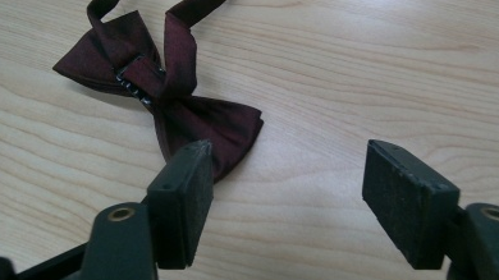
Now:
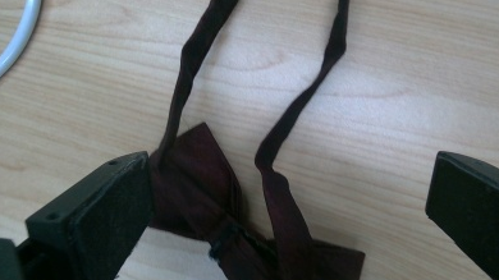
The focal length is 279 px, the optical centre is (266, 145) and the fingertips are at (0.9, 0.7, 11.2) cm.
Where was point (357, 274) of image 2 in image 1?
[254, 131]
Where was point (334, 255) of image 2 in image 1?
[233, 111]
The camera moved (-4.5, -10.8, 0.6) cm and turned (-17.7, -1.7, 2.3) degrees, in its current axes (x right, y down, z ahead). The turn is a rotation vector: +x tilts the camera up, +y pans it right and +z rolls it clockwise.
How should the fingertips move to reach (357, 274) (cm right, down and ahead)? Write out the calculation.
Same point in image 1: (254, 131)
Lens distortion: small
With the camera's turn undone = (254, 131) rotated by (17.7, 1.7, -2.3) degrees = (259, 41)
Parallax in y = 41 - 274 = -233 px
Pixels from centre = 41 - 145 = -104 px
Depth = (focal length × move down - pixels from centre × move ahead) / parallax = (279 × (-10.8) - (-104) × 0.6) / (-233) = (-3013.2 - (-62.4)) / (-233) = -2950.8 / (-233) = 12.7 cm
Right of the camera = (x - centre x) × depth / focal length = (357 - 266) × 12.7 / 279 = 4.1 cm
Down from the camera = (y - centre y) × depth / focal length = (274 - 145) × 12.7 / 279 = 5.9 cm
Offset = (right, down, depth) - fingertips = (4.1, 5.9, 12.7) - (0.9, 0.7, 11.2) = (3.2, 5.2, 1.5) cm
Would the fingertips close on that exact spot? no
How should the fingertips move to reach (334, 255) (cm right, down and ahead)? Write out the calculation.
Same point in image 1: (233, 111)
Lens distortion: small
With the camera's turn undone = (233, 111) rotated by (17.7, 1.7, -2.3) degrees = (236, 19)
Parallax in y = 19 - 255 = -236 px
Pixels from centre = 19 - 145 = -126 px
Depth = (focal length × move down - pixels from centre × move ahead) / parallax = (279 × (-10.8) - (-126) × 0.6) / (-236) = (-3013.2 - (-75.6)) / (-236) = -2937.6 / (-236) = 12.4 cm
Right of the camera = (x - centre x) × depth / focal length = (334 - 266) × 12.4 / 279 = 3.0 cm
Down from the camera = (y - centre y) × depth / focal length = (255 - 145) × 12.4 / 279 = 4.9 cm
Offset = (right, down, depth) - fingertips = (3.0, 4.9, 12.4) - (0.9, 0.7, 11.2) = (2.1, 4.2, 1.2) cm
Would the fingertips close on that exact spot? no
